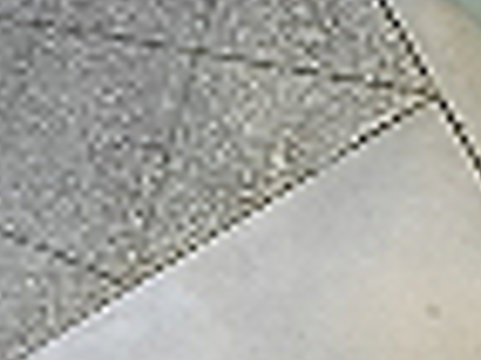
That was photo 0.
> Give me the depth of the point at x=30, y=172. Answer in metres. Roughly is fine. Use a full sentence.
From the viewpoint of this photo, the point at x=30, y=172 is 1.34 m away.
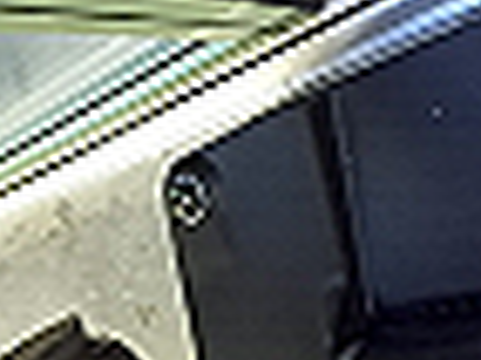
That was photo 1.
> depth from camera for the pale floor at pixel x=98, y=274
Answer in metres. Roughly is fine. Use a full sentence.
The camera sees the pale floor at pixel x=98, y=274 at a depth of 1.34 m.
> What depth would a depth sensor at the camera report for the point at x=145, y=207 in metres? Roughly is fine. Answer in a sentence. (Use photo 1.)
The camera's distance to the point at x=145, y=207 comes out to 1.20 m.
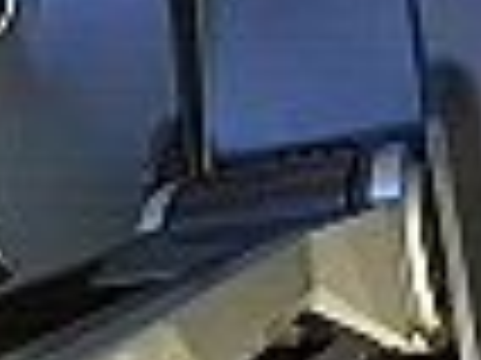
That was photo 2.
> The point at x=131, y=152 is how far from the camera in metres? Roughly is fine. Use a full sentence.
From the lens, the point at x=131, y=152 is about 0.53 m away.
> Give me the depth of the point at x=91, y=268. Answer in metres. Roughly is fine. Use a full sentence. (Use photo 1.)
The distance between the lens and the point at x=91, y=268 is 1.34 m.
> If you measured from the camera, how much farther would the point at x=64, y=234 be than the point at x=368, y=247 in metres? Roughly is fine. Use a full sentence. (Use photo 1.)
Compared with the point at x=368, y=247, the point at x=64, y=234 is farther from the lens by 0.77 m.
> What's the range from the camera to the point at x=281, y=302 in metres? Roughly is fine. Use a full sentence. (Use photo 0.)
The photo places the point at x=281, y=302 at a depth of 1.02 m.
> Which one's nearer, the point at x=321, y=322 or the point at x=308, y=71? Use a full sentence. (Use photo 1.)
Of the point at x=321, y=322 and the point at x=308, y=71, the camera is closer to the point at x=321, y=322.
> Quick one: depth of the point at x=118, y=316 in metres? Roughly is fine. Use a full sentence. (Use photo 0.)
From where the picture was taken, the point at x=118, y=316 is about 1.04 m away.
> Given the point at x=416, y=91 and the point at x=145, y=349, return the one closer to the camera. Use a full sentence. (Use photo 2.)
Comparing the point at x=416, y=91 with the point at x=145, y=349, the nearer to the camera is the point at x=145, y=349.
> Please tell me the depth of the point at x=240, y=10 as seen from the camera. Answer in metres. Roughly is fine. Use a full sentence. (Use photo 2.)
The point at x=240, y=10 lies at roughly 0.51 m from the camera.
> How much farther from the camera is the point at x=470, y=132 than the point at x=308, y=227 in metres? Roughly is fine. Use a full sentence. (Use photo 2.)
Subtracting the depth of the point at x=308, y=227 from that of the point at x=470, y=132 gives 0.10 m.
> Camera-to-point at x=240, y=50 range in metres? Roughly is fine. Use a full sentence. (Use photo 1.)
From the lens, the point at x=240, y=50 is about 0.94 m away.
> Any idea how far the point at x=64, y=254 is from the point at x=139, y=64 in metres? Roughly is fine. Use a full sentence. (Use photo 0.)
Measured in 3D, the distance from the point at x=64, y=254 to the point at x=139, y=64 is 0.40 m.
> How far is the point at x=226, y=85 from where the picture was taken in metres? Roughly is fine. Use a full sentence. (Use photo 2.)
The z-distance from the camera to the point at x=226, y=85 is 0.51 m.
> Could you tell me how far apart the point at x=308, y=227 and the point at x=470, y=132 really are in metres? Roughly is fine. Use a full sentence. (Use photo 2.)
The point at x=308, y=227 and the point at x=470, y=132 are 0.16 m apart.
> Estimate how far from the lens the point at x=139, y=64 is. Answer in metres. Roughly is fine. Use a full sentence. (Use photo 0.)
The distance between the lens and the point at x=139, y=64 is 1.26 m.
